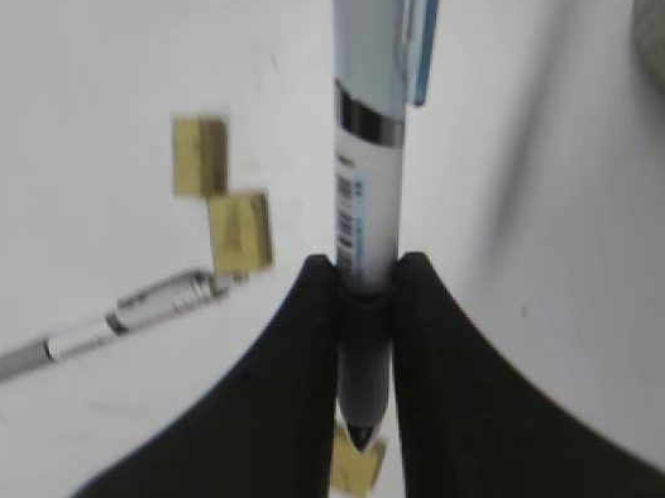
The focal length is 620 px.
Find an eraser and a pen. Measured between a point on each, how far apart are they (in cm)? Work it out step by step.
Eraser: at (238, 215), depth: about 25.3 cm
Pen: at (182, 293), depth: about 26.5 cm
Offset in the image plane: about 4.3 cm
Depth offset = 26.5 - 25.3 = 1.2 cm
Straight-line distance = sqrt(offset in the image plane^2 + depth offset^2) = sqrt(4.3^2 + 1.2^2) = 4.5 cm
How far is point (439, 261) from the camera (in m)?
0.26
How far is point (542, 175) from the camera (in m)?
0.25
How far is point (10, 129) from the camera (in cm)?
27.9
